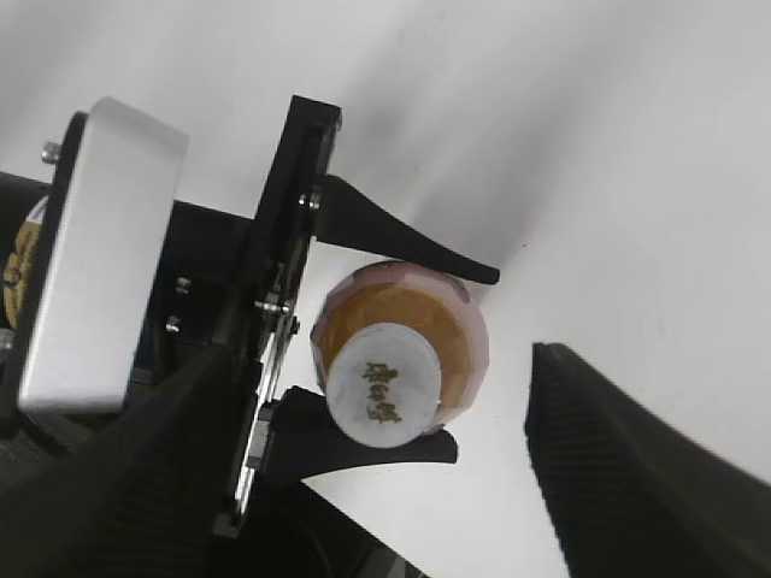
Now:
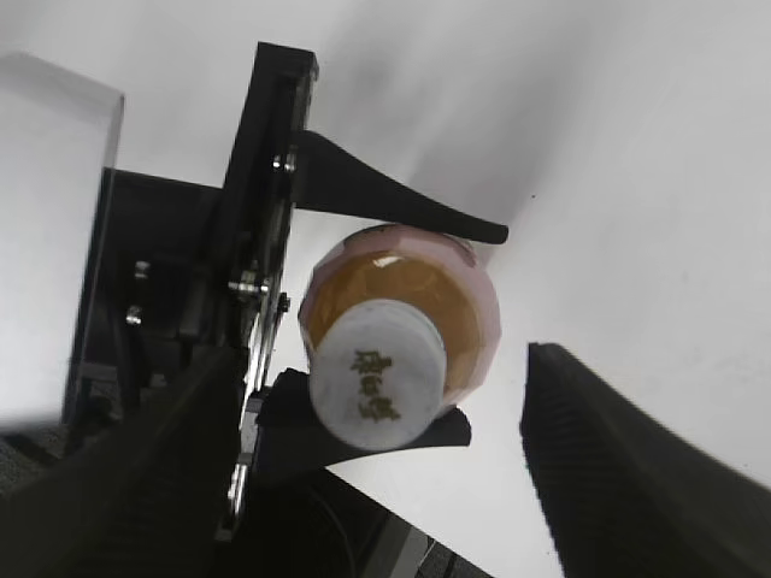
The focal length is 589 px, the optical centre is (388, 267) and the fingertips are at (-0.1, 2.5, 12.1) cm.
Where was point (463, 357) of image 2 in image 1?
[455, 378]
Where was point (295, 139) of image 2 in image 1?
[319, 181]
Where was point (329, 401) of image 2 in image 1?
[342, 403]
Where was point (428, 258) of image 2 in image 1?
[428, 292]
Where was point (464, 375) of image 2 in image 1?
[455, 395]
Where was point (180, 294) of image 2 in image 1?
[214, 308]
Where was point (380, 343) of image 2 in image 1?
[388, 357]
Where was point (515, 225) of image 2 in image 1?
[506, 270]
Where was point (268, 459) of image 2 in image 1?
[277, 462]
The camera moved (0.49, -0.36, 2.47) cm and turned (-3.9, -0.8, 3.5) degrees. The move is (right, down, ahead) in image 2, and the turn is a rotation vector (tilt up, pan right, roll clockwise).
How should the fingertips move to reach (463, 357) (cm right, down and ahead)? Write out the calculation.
Match in image 1: (455, 378)
Lens distortion: small
Corrected for the turn = (455, 378) rotated by (3.9, 0.8, -3.5) degrees = (468, 333)
Parallax in y = 333 - 357 = -24 px
Pixels from centre = 333 - 267 = 66 px
Depth = (focal length × move down - pixels from centre × move ahead) / parallax = (589 × (-0.36) - 66 × 2.47) / (-24) = (-212.04 - 163.02) / (-24) = -375.06 / (-24) = 15.6 cm
Right of the camera = (x - centre x) × depth / focal length = (463 - 388) × 15.6 / 589 = 2.0 cm
Down from the camera = (y - centre y) × depth / focal length = (357 - 267) × 15.6 / 589 = 2.4 cm
Offset = (right, down, depth) - fingertips = (2.0, 2.4, 15.6) - (-0.1, 2.5, 12.1) = (2.1, -0.1, 3.5) cm
Would the fingertips close on that exact spot? no
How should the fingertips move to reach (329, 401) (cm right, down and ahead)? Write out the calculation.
Match in image 1: (342, 403)
Lens distortion: small
Corrected for the turn = (342, 403) rotated by (3.9, 0.8, -3.5) degrees = (358, 364)
Parallax in y = 364 - 401 = -37 px
Pixels from centre = 364 - 267 = 97 px
Depth = (focal length × move down - pixels from centre × move ahead) / parallax = (589 × (-0.36) - 97 × 2.47) / (-37) = (-212.04 - 239.59) / (-37) = -451.63 / (-37) = 12.2 cm
Right of the camera = (x - centre x) × depth / focal length = (329 - 388) × 12.2 / 589 = -1.2 cm
Down from the camera = (y - centre y) × depth / focal length = (401 - 267) × 12.2 / 589 = 2.8 cm
Offset = (right, down, depth) - fingertips = (-1.2, 2.8, 12.2) - (-0.1, 2.5, 12.1) = (-1.1, 0.3, 0.1) cm
Would the fingertips close on that exact spot? yes
